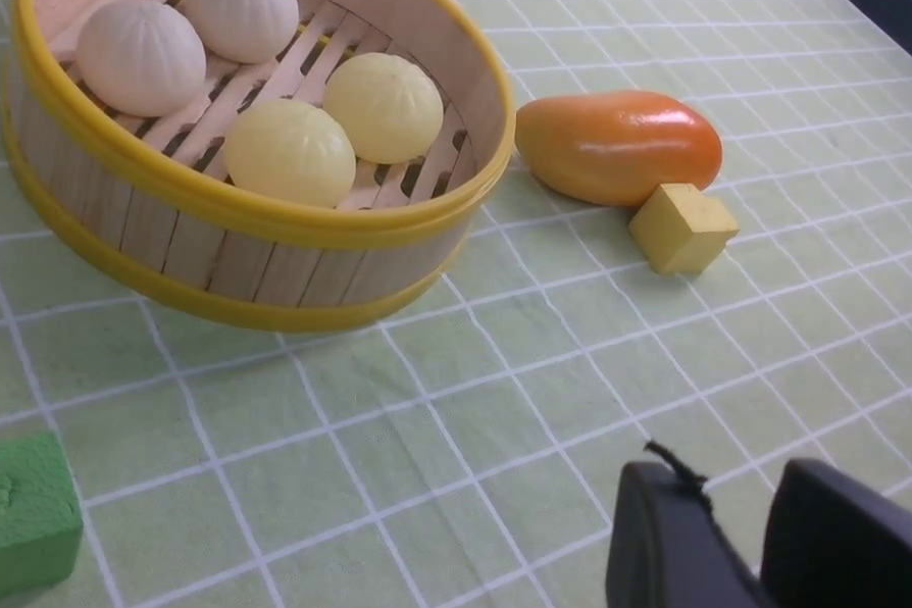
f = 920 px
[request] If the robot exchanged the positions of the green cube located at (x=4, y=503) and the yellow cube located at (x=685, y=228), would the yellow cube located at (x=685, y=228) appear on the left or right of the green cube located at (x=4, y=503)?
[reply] Left.
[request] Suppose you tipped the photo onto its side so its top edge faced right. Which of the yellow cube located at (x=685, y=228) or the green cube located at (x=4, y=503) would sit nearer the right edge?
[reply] The yellow cube.
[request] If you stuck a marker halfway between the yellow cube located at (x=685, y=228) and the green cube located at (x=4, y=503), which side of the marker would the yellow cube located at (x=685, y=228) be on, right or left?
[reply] Right.
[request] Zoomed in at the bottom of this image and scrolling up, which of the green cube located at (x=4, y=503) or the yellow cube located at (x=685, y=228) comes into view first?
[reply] The green cube.
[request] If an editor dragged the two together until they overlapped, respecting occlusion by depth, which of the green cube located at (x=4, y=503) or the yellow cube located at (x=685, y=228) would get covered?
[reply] The yellow cube.
